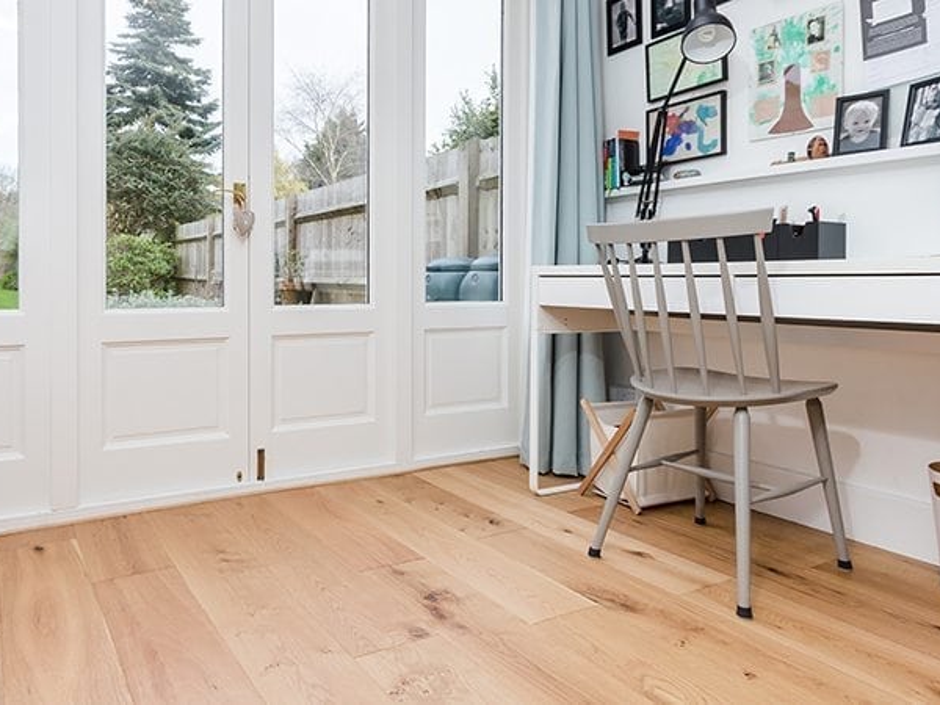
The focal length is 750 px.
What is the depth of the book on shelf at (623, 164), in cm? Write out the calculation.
Endpoints: (620, 129), (622, 188)
Real span ≈ 21.6 cm
Span in the image = √((622 − 620)² + (188 − 129)²) = 59 px
Depth = focal length × real span ÷ span in the image = 750 × 21.6 ÷ 59 = 274.6 cm
